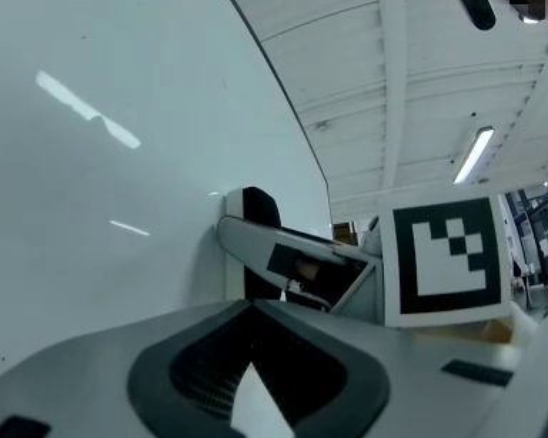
i need the depth for point column 70, row 164
Answer in centimeters.
Answer: 8.3 centimetres
Which of point column 306, row 273 and point column 190, row 154 is the camera farther from?
Answer: point column 190, row 154
In terms of distance to the camera, which is greater: point column 223, row 223 or point column 443, row 294?
Answer: point column 223, row 223
If I drew a straight line from point column 190, row 154 to point column 223, row 223, how long would it be? Answer in centimeters.
Answer: 6.5 centimetres
